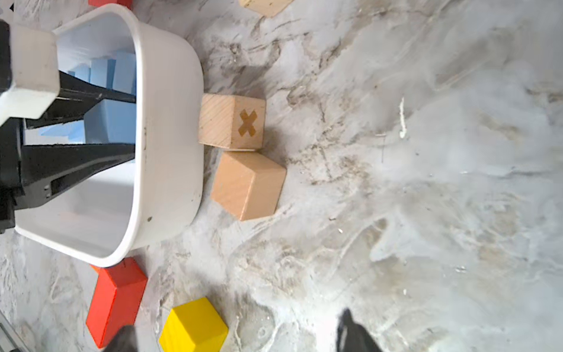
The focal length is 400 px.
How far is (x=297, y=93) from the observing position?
237 mm

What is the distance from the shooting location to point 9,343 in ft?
1.79

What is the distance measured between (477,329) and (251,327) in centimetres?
13.3

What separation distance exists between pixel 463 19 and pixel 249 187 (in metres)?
0.13

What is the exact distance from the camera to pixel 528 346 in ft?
0.58

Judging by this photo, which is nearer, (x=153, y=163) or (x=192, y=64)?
(x=153, y=163)

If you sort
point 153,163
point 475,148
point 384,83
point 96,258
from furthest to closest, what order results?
point 96,258, point 153,163, point 384,83, point 475,148

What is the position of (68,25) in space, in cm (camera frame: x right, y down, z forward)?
(-16.7, -10.9, 28.4)

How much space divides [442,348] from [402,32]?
13.6 centimetres

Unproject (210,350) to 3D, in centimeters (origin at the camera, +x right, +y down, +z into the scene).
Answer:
(-4.9, 10.5, 27.4)

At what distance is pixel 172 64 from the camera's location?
246 millimetres

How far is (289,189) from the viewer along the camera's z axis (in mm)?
244

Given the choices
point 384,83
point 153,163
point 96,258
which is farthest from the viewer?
point 96,258

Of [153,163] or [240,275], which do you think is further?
[240,275]

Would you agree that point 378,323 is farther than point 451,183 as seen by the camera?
Yes

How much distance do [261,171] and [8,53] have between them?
13.4 centimetres

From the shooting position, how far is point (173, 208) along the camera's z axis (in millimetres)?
260

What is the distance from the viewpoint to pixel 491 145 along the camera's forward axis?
0.586 ft

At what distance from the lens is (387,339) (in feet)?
0.70

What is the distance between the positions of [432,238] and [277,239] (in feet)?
0.30

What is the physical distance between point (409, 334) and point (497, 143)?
0.09 m

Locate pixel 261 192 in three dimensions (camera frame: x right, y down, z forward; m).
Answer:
(-0.013, 0.008, 0.232)

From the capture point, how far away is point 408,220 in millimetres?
202
